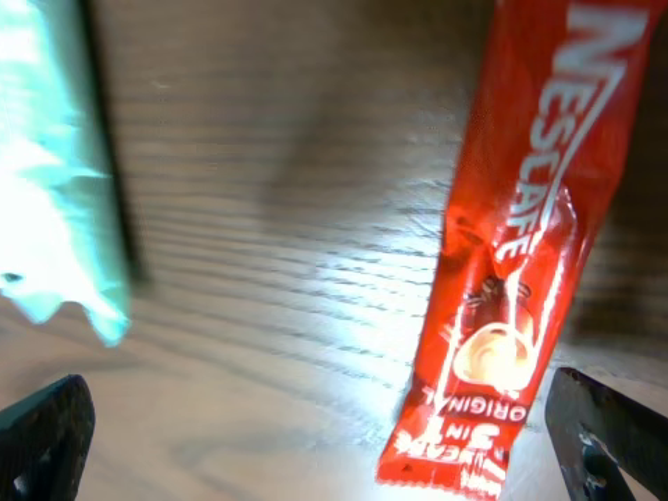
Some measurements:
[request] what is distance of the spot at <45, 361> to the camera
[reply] ~7.8 in
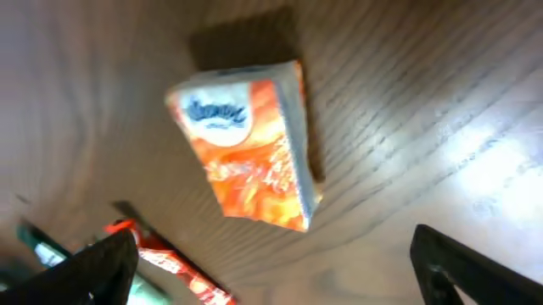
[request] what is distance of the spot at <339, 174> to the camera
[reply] ~5.5 in
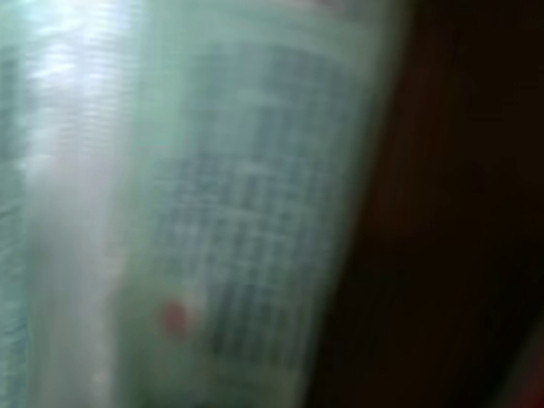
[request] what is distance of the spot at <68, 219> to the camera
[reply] ~3.5 in
